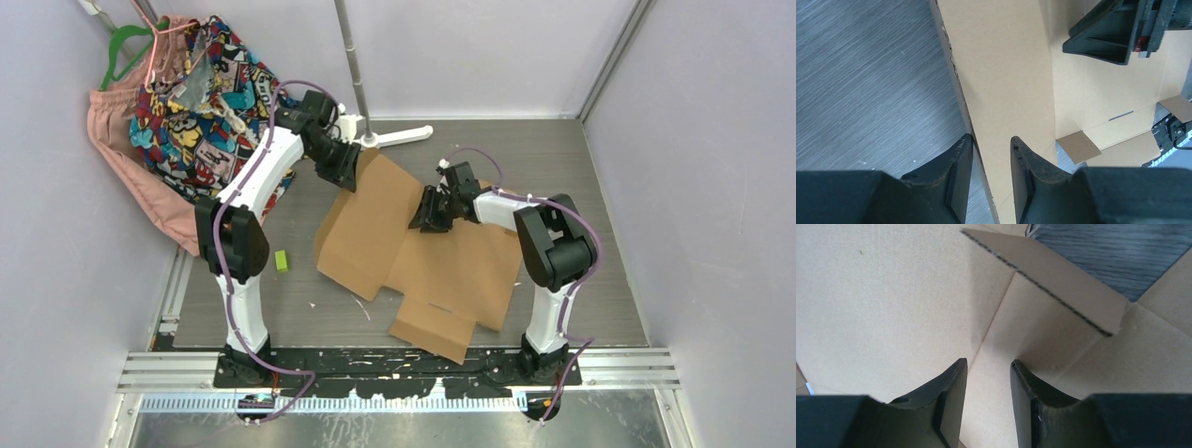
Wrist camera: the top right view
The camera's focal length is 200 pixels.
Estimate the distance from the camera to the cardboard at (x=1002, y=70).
10.5 in
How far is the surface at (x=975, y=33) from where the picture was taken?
9.3 in
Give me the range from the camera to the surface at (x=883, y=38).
8.9 in
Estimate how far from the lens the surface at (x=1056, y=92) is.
12.9 in
